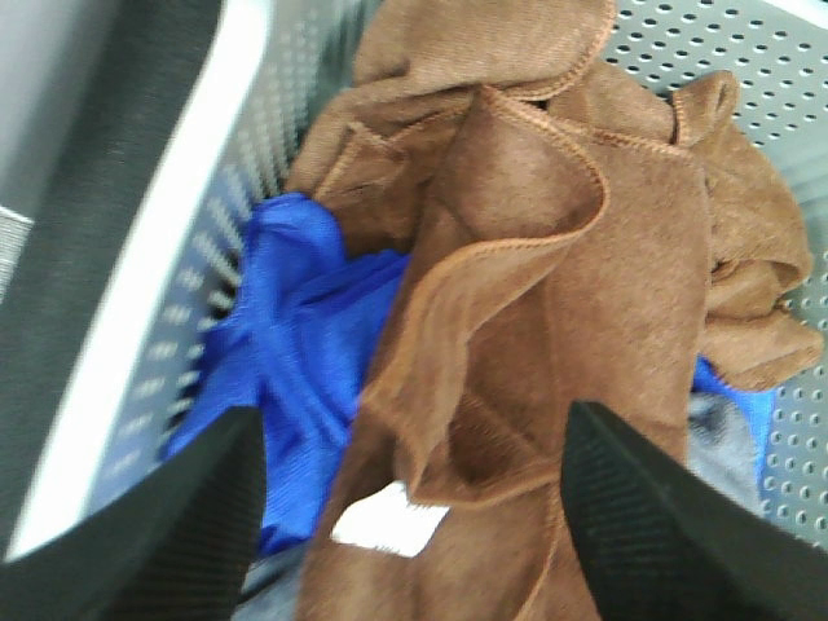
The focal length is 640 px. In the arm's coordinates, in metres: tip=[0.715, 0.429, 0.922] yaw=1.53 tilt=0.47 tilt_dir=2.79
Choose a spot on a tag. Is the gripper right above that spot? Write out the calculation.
Tag: at (388, 525)
Where the gripper would land: (388, 427)
Error right in the picture ≈ 0.007 m
Error up in the picture ≈ -0.036 m
Picture right, in the arm's axes = (cos(yaw), sin(yaw)) = (cos(1.53), sin(1.53)) = (0.041, 0.999)
Picture up, in the arm's axes = (-sin(yaw), cos(yaw)) = (-0.999, 0.041)
Move = error right · picture right + error up · picture up = 0.007 · (0.041, 0.999) + (-0.036) · (-0.999, 0.041) = (0.036, 0.006) m
Target = tip + move = (0.715, 0.429) + (0.036, 0.006) = (0.751, 0.435) m
Length of the move = √(0.036² + 0.006²) = 0.036 m
Lined up (within 0.02 m)? 0.036 ≥ 0.02, so no
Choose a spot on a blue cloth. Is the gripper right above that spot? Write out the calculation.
Blue cloth: at (298, 349)
Where the gripper would land: (388, 427)
Error right in the picture ≈ -0.021 m
Error up in the picture ≈ 0.016 m
Picture right, in the arm's axes = (cos(yaw), sin(yaw)) = (cos(1.53), sin(1.53)) = (0.041, 0.999)
Picture up, in the arm's axes = (-sin(yaw), cos(yaw)) = (-0.999, 0.041)
Move = error right · picture right + error up · picture up = -0.021 · (0.041, 0.999) + 0.016 · (-0.999, 0.041) = (-0.017, -0.020) m
Target = tip + move = (0.715, 0.429) + (-0.017, -0.020) = (0.698, 0.409) m
Length of the move = √((-0.017)² + (-0.020)²) = 0.026 m
Lined up (within 0.02 m)? 0.026 ≥ 0.02, so no
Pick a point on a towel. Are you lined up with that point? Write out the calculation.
Towel: at (544, 296)
Where the gripper would land: (388, 427)
Error right in the picture ≈ 0.076 m
Error up in the picture ≈ 0.038 m
Picture right, in the arm's axes = (cos(yaw), sin(yaw)) = (cos(1.53), sin(1.53)) = (0.041, 0.999)
Picture up, in the arm's axes = (-sin(yaw), cos(yaw)) = (-0.999, 0.041)
Move = error right · picture right + error up · picture up = 0.076 · (0.041, 0.999) + 0.038 · (-0.999, 0.041) = (-0.035, 0.077) m
Target = tip + move = (0.715, 0.429) + (-0.035, 0.077) = (0.680, 0.506) m
Length of the move = √((-0.035)² + 0.077²) = 0.085 m
Lined up (within 0.02 m)? 0.085 ≥ 0.02, so no
